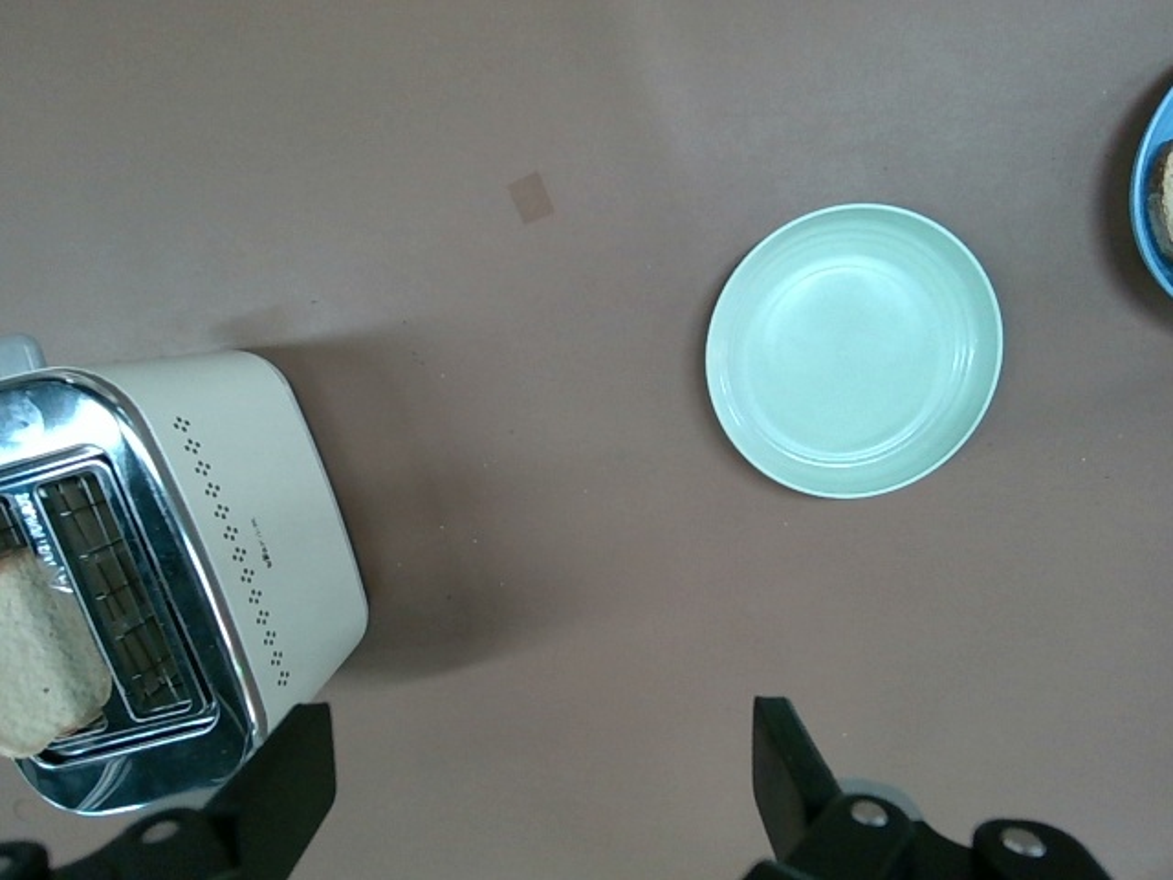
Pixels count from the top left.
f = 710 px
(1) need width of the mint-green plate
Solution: 200 mm
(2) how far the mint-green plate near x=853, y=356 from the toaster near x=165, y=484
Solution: 434 mm
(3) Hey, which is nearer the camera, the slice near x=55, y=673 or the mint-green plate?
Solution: The slice
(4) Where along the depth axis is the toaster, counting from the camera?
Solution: 365 mm
